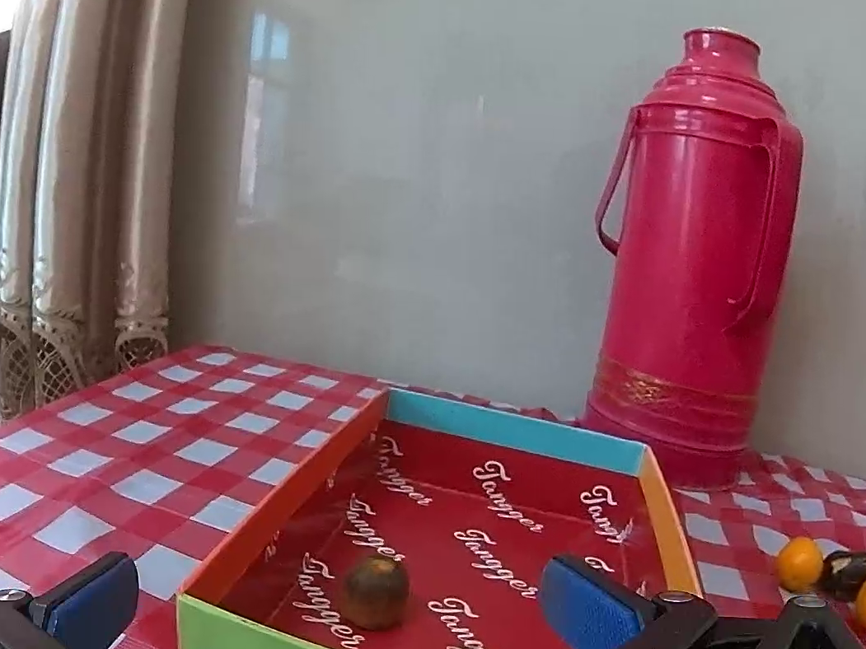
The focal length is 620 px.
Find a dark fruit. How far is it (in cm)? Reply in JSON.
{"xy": [376, 586], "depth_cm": 24.6}
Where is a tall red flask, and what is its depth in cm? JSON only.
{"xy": [710, 143], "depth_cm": 35.3}
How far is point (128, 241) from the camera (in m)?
0.629
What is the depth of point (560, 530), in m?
0.347
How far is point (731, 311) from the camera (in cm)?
37.7
